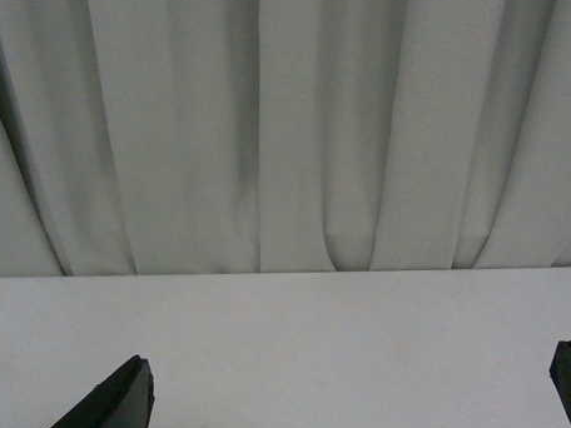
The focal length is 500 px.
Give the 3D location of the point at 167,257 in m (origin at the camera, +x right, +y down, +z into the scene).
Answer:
(-0.133, 0.049, 0.562)

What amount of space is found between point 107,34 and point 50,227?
239 mm

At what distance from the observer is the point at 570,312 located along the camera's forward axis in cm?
51.1

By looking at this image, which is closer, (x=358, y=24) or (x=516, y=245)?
(x=358, y=24)

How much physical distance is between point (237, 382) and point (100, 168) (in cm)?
25.2

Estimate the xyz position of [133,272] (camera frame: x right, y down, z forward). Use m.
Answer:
(-0.179, 0.069, 0.586)

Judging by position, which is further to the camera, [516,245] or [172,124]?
[516,245]

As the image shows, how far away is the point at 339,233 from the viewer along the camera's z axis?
0.541 m

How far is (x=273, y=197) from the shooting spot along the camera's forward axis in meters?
0.500

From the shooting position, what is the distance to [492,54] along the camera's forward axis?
42.2cm

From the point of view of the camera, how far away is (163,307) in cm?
53.5

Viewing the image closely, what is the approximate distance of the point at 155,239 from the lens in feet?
1.782

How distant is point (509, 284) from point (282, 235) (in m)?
0.264

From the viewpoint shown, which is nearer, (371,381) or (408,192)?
(371,381)

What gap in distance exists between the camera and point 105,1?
40.5 cm

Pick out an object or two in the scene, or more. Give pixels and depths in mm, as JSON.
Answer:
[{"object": "bare white table", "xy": [341, 342], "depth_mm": 480}]

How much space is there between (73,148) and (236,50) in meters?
0.189

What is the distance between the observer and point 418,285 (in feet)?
1.832
